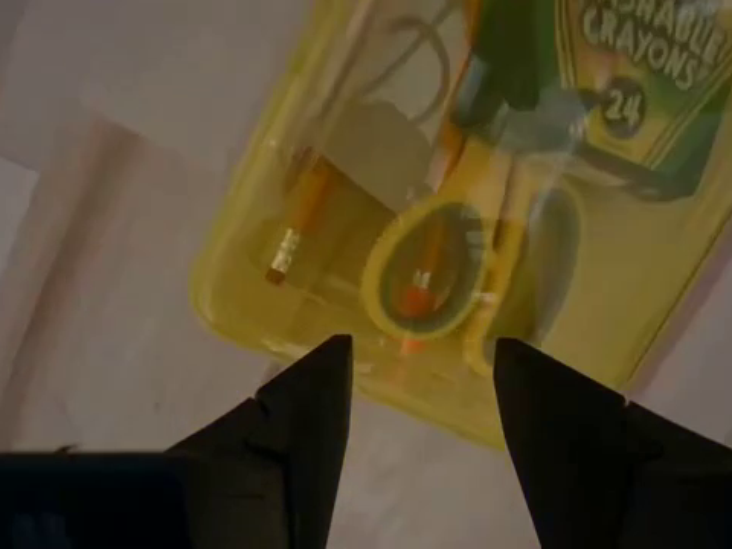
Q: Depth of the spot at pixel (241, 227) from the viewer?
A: 166 mm
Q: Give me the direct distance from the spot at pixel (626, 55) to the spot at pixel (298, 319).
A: 129 mm
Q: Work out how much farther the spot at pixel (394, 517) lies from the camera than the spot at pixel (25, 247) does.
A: 35 mm
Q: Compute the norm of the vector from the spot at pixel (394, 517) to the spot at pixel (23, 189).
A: 177 mm
